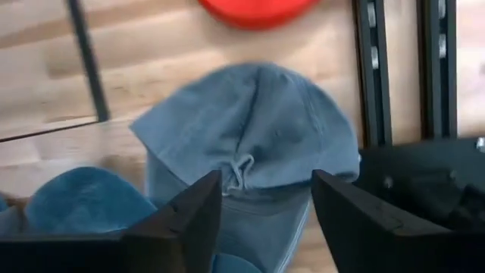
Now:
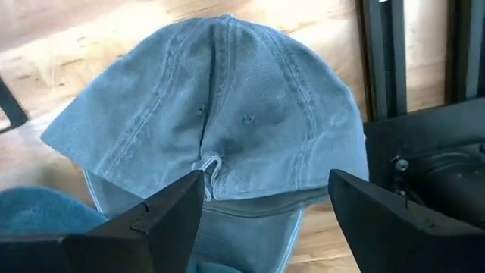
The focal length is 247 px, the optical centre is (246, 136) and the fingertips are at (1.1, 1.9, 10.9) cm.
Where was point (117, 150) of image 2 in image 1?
[176, 145]
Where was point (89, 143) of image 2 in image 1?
[159, 136]
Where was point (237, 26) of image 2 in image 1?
[277, 70]
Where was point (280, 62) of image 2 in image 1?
[304, 98]
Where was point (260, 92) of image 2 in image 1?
[286, 116]
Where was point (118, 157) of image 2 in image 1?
[175, 150]
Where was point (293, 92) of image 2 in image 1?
[310, 120]
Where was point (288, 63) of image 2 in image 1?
[309, 99]
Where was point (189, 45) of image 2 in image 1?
[244, 77]
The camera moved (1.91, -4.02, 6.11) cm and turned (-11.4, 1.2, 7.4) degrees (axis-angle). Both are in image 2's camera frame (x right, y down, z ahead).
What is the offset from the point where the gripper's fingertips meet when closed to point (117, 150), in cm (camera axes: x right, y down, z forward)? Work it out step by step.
Same point in image 1: (176, 145)
Lens distortion: small
Corrected for the turn = (176, 145) rotated by (11.4, -1.2, -7.4) degrees = (168, 105)
Parallax in x = 168 - 117 = 51 px
Pixels from centre = 168 - 246 = -78 px
Depth = (focal length * move right - pixels from centre * move ahead) / parallax = (247 * 1.91 - (-78) * 6.11) / 51 = (471.77 - (-476.58)) / 51 = 948.35 / 51 = 18.6 cm
Right of the camera ≈ -9.9 cm
Down from the camera ≈ 1.0 cm
From the fingertips = (right, down, depth) - fingertips = (-9.9, 1.0, 18.6) - (1.1, 1.9, 10.9) = (-11.0, -0.9, 7.7) cm
Between the fingers? no
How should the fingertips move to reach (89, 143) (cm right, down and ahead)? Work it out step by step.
Same point in image 1: (159, 136)
Lens distortion: small
Corrected for the turn = (159, 136) rotated by (11.4, -1.2, -7.4) degrees = (149, 98)
Parallax in x = 149 - 89 = 60 px
Pixels from centre = 149 - 246 = -97 px
Depth = (focal length * move right - pixels from centre * move ahead) / parallax = (247 * 1.91 - (-97) * 6.11) / 60 = (471.77 - (-592.67)) / 60 = 1064.44 / 60 = 17.7 cm
Right of the camera = (x - centre x) * depth / focal length = (89 - 246) * 17.7 / 247 = -11.3 cm
Down from the camera = (y - centre y) * depth / focal length = (143 - 136) * 17.7 / 247 = 0.5 cm
From the fingertips = (right, down, depth) - fingertips = (-11.3, 0.5, 17.7) - (1.1, 1.9, 10.9) = (-12.4, -1.4, 6.8) cm
Between the fingers? no
